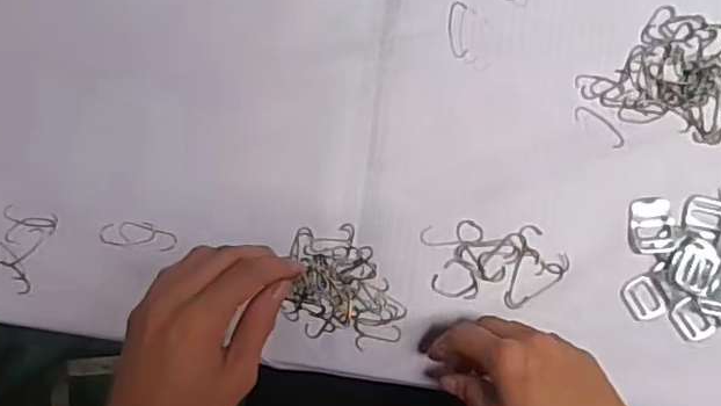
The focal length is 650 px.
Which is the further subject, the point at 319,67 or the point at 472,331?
the point at 319,67

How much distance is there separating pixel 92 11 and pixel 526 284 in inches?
14.89

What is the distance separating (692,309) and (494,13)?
251 mm

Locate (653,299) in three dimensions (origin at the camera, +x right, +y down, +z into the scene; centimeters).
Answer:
(20.5, 6.7, 47.5)

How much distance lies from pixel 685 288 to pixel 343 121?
263 mm

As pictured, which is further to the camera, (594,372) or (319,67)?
(319,67)

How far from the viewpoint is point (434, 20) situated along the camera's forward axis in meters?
0.47

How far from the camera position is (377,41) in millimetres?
476

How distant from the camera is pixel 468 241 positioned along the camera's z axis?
1.561 feet

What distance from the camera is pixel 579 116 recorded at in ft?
1.57

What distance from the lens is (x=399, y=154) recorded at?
18.74 inches

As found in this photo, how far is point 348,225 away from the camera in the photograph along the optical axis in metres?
0.47

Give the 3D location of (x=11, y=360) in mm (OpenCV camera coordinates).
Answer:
(-683, 306, 1241)

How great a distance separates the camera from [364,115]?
47.5cm

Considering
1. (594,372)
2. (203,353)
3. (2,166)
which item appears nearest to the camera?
(203,353)

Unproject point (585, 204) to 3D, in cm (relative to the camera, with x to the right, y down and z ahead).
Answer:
(16.0, 0.1, 47.6)

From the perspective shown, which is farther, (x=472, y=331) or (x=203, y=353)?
(x=472, y=331)

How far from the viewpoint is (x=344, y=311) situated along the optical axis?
47.1 centimetres

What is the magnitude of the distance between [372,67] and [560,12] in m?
0.14

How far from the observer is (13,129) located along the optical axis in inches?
18.40

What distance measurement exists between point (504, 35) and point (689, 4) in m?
0.14

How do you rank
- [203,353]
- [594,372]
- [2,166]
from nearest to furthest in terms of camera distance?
[203,353]
[594,372]
[2,166]

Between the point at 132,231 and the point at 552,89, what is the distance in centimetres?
32.3
